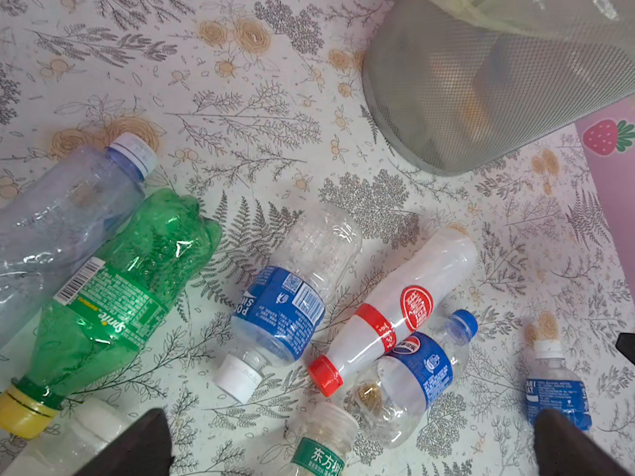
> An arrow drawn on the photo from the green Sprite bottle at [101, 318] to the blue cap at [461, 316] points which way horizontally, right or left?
Right.
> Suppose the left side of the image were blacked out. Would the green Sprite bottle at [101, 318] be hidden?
Yes.
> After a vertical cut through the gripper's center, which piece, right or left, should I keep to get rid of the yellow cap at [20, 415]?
Right.
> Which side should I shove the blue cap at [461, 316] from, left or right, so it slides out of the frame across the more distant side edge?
Right.
